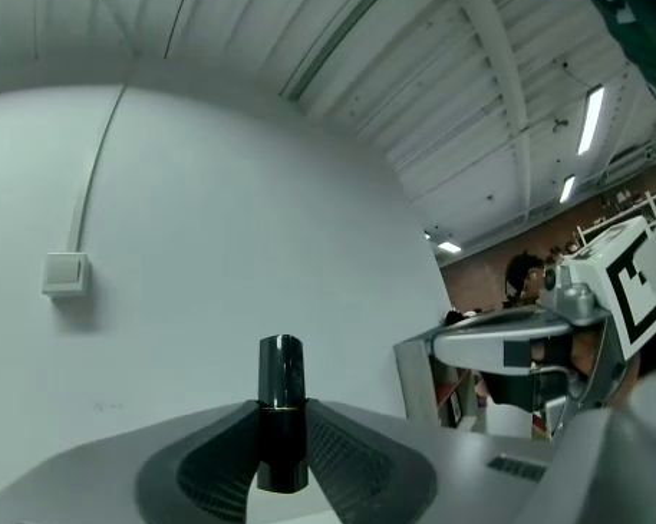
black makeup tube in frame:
Yes
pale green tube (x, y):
Not in view
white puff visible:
No
